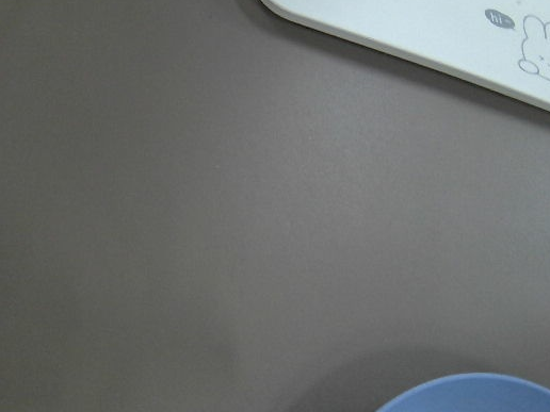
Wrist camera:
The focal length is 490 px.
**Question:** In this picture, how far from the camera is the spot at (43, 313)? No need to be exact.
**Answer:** 22 cm

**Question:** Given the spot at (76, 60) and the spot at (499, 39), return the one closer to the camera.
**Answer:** the spot at (76, 60)

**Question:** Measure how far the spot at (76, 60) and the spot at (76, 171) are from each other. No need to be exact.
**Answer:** 7 cm

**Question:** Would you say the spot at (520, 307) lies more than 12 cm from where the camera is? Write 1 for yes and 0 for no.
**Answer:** 1

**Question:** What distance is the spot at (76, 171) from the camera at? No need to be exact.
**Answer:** 25 cm

